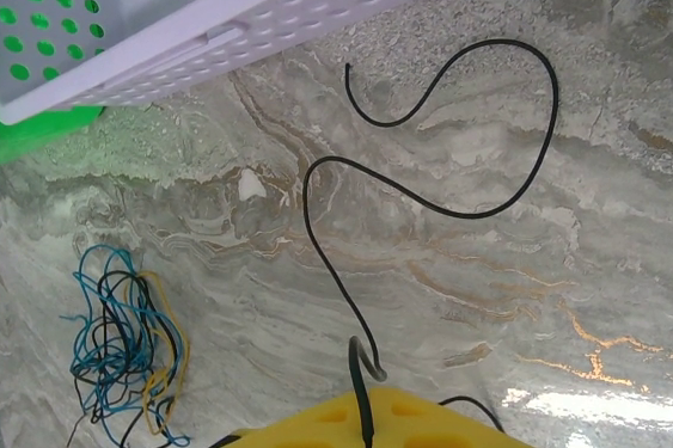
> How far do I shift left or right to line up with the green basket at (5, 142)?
left by 21.1 centimeters
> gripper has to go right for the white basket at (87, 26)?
nope
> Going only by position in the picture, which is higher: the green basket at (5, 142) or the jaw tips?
the green basket at (5, 142)
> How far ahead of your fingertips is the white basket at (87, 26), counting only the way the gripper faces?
roughly 23.3 centimeters
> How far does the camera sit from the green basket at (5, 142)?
roughly 27.2 centimeters
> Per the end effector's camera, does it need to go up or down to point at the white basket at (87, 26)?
up
